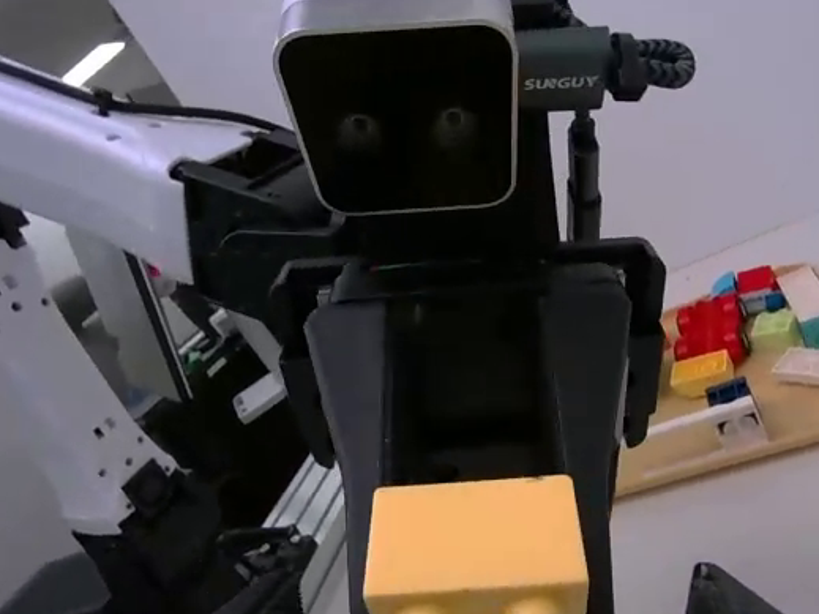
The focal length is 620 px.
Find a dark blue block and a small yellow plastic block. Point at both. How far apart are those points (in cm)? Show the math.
Dark blue block: at (723, 393), depth: about 46.5 cm
Small yellow plastic block: at (477, 567), depth: about 8.5 cm
Offset across the image: about 17.9 cm
Depth offset = 46.5 - 8.5 = 38.0 cm
Total distance = sqrt(offset across the image^2 + depth offset^2) = sqrt(17.9^2 + 38.0^2) = 42.0 cm
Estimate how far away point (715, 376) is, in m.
0.516
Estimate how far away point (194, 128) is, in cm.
27.7
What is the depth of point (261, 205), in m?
0.230
